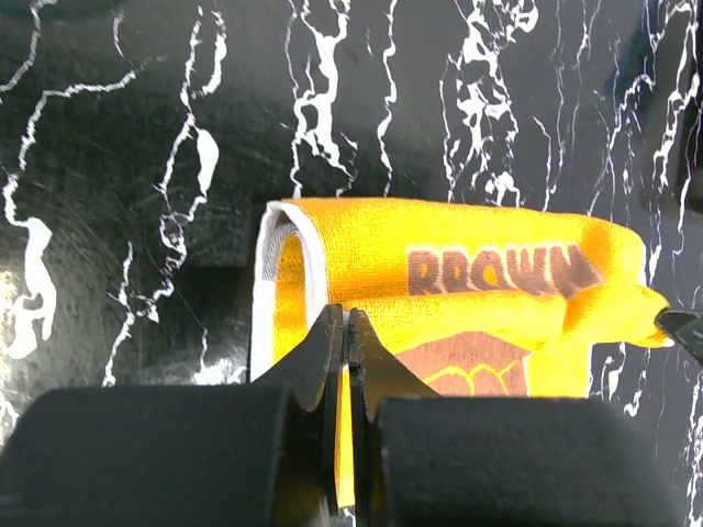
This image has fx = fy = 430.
1. The spot at pixel <108, 298> is how far from the camera? (in cm) Leave out the unit.
17.1
2. Do you think the spot at pixel <328, 83> or the spot at pixel <545, 73> is closer to the camera?
spot at pixel <328, 83>
3. Please report the distance between the lens and the spot at pixel <154, 260>. (in cm) Leave out the unit.
17.9
4. quick q: the spot at pixel <137, 261> farther from cam than the spot at pixel <508, 113>?
No
